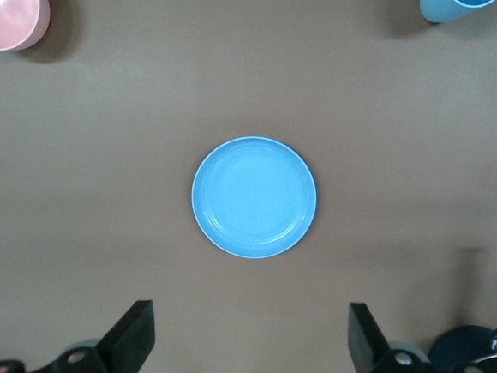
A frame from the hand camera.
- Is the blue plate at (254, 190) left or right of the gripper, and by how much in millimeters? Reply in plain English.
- Seen from the wrist camera, the blue plate is offset from the fingertips by 22 mm to the left.
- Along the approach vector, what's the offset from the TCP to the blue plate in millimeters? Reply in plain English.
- Depth-wise, along the approach, the blue plate lies in front of the fingers by 381 mm.
